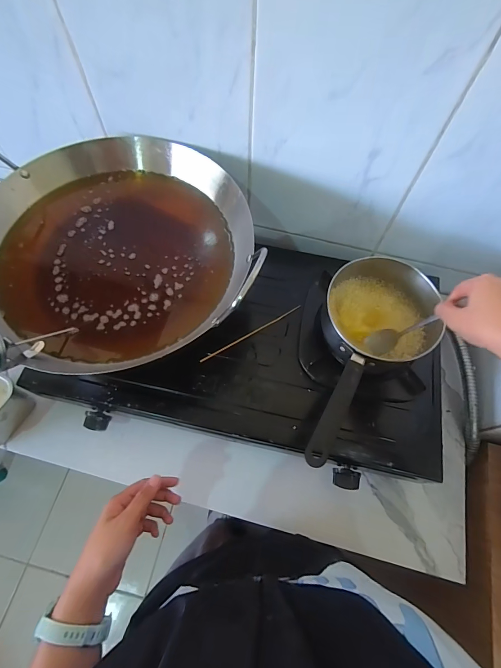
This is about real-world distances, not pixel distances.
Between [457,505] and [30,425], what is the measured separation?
725 mm

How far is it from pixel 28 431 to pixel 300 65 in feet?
2.235

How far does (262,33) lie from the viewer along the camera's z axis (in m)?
0.381

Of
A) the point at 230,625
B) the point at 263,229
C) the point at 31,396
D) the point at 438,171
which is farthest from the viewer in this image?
the point at 263,229

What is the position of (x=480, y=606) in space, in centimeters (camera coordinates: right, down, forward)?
(33.3, 39.4, 48.0)

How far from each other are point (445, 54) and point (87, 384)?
0.617m

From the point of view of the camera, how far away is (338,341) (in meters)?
0.458

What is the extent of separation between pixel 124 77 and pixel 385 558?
0.790 metres

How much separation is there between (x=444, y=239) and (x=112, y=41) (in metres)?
0.567

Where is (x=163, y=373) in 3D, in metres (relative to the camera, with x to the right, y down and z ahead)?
(-0.135, 0.061, 0.511)

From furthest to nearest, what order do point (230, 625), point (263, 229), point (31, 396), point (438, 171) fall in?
1. point (263, 229)
2. point (31, 396)
3. point (438, 171)
4. point (230, 625)

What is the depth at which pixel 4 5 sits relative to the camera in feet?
1.372

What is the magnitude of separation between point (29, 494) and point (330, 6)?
1495mm

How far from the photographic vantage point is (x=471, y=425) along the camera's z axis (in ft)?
1.846

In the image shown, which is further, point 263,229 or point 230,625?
point 263,229

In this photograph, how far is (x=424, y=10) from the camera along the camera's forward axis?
0.333 m

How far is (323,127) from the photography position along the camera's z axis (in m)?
0.460

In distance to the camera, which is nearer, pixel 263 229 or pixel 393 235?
pixel 393 235

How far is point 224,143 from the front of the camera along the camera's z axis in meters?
0.516

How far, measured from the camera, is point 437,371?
53.4 centimetres

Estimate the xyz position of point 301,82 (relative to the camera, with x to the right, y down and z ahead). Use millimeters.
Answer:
(65, -316, 416)

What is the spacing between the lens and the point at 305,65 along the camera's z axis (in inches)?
15.76
